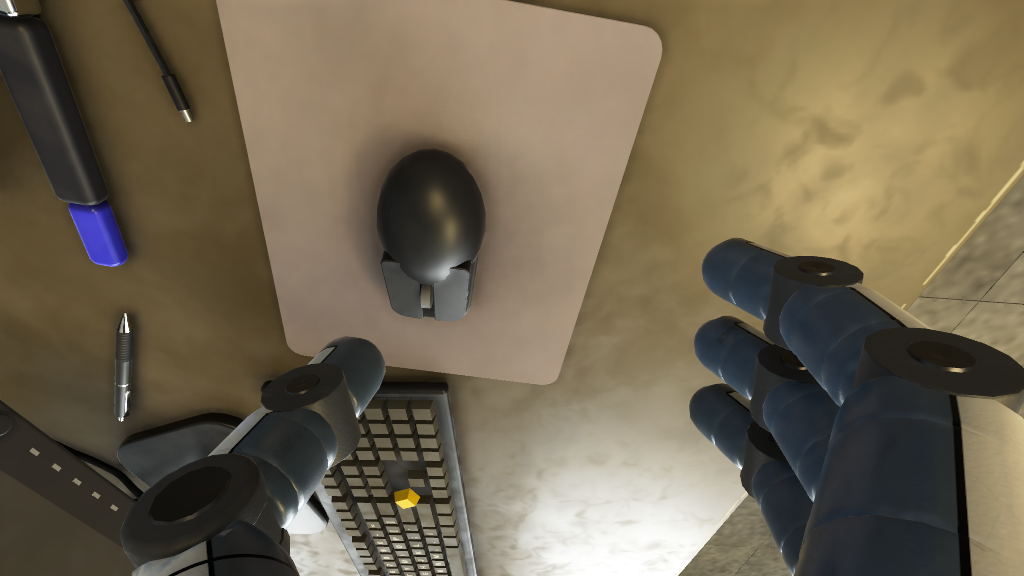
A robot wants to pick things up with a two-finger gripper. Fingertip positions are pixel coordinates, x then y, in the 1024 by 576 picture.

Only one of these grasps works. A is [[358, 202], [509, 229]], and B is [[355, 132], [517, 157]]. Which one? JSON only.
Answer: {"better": "A", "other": "slips"}

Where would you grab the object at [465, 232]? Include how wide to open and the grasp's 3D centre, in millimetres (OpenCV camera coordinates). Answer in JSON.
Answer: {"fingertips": [[365, 229], [501, 248]], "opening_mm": 80, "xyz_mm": [-46, -29, 268]}

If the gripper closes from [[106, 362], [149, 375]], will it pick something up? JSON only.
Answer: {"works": true}

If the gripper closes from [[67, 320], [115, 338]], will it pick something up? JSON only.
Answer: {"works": false, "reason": "misses"}

